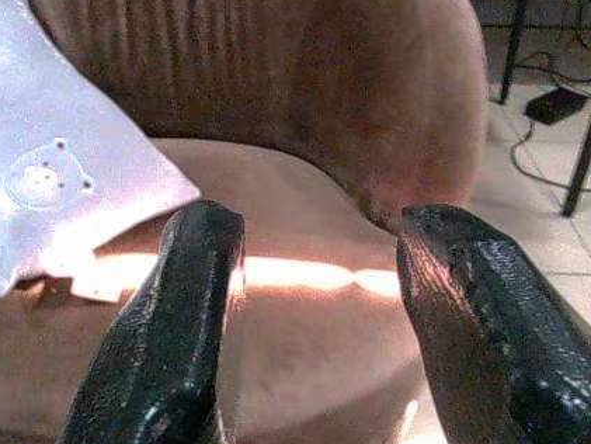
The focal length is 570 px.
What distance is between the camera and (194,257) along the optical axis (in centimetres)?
7.6

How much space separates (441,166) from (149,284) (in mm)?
636

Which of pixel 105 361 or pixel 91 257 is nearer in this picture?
pixel 105 361

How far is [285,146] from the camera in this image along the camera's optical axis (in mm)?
908

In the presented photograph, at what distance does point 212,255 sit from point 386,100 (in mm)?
653

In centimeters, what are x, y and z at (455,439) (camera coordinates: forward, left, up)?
(8.2, -2.2, -3.0)

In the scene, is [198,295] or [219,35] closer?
[198,295]

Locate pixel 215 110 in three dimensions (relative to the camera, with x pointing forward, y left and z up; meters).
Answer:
(0.902, 0.129, 0.179)

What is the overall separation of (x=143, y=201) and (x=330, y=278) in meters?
0.237

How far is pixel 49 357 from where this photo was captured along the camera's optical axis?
58.0cm

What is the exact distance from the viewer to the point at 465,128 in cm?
65.6

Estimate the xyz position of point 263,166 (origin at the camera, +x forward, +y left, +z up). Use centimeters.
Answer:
(86.8, 5.0, 8.5)

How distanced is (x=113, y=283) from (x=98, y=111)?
0.206 m

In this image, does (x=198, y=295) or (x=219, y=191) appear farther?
(x=219, y=191)

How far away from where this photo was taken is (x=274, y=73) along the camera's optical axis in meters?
0.856

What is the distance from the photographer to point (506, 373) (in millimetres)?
63

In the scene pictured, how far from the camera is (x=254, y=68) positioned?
86.1 centimetres

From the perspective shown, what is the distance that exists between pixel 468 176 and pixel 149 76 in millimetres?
513

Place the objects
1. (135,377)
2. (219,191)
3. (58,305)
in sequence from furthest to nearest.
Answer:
(219,191) → (58,305) → (135,377)

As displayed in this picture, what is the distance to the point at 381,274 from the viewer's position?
2.273 ft

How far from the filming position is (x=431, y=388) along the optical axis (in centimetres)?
9.2

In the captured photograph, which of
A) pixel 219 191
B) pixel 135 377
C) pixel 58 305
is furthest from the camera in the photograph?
pixel 219 191

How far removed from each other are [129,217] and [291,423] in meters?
0.289
